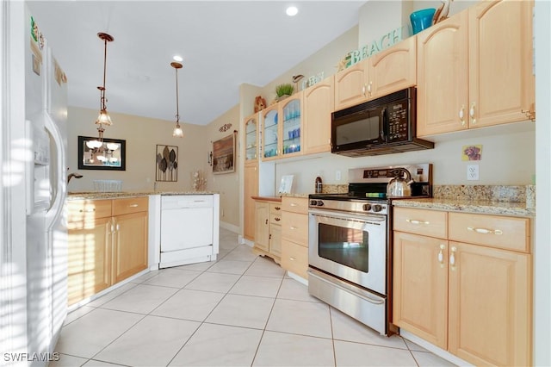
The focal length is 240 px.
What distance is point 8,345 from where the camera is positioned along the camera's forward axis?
3.29ft

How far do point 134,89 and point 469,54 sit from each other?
16.1 ft

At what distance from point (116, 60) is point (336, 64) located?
3061 millimetres

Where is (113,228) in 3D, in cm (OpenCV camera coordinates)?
(-149, 42, 224)

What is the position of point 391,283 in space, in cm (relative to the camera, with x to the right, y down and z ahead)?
(78, 67, 164)

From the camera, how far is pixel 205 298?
7.09ft

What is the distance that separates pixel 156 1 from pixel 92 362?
2.95 meters

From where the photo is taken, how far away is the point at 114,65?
359cm

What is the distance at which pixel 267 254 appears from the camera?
331 centimetres

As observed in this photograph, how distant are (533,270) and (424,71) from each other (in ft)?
4.54

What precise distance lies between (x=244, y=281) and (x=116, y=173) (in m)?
5.05

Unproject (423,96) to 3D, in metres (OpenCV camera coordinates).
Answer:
(1.07, -0.64, 1.77)

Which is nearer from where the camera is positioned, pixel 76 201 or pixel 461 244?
pixel 461 244

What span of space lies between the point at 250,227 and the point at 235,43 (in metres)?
2.69

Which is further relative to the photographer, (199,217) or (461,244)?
(199,217)

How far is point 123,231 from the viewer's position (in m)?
2.39

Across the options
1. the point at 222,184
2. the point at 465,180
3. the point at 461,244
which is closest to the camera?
the point at 461,244

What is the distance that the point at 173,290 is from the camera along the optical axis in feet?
7.63

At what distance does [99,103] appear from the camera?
533cm

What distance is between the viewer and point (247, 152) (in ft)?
14.1

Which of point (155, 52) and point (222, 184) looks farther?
point (222, 184)

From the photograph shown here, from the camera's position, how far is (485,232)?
1.22 m

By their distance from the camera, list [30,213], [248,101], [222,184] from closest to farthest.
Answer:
[30,213], [248,101], [222,184]
